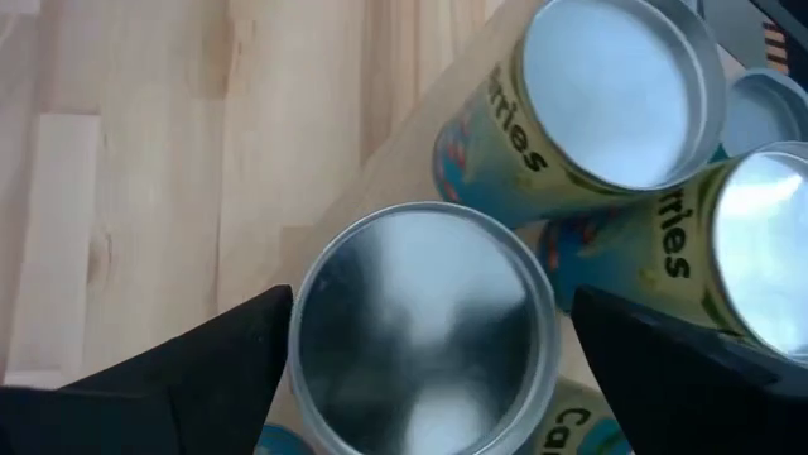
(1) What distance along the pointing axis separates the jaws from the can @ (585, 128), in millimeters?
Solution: 24 mm
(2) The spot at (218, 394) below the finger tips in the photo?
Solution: yes
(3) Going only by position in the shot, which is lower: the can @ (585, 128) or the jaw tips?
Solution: the jaw tips
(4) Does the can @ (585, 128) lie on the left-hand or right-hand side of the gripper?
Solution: right
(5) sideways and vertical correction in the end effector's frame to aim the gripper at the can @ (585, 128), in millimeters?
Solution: 41 mm to the right, 42 mm up
